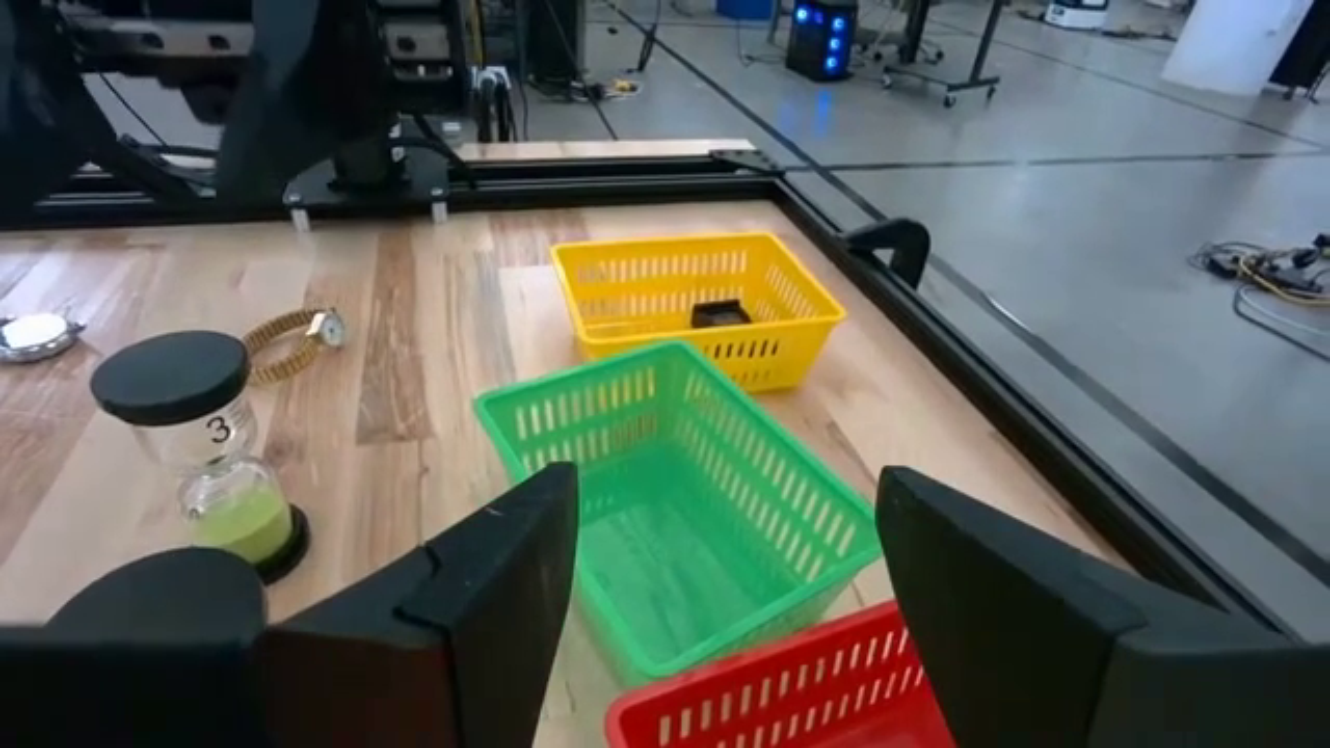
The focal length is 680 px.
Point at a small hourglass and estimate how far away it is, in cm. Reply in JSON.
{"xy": [169, 385], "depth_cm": 22.7}
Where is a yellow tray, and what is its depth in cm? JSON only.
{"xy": [634, 281], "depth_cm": 44.6}
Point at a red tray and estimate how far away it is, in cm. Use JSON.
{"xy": [823, 688], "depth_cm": 22.9}
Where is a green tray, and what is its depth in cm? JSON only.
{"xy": [728, 539], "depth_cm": 31.8}
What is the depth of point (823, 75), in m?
4.42
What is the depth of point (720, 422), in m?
0.33
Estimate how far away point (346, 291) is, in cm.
46.8
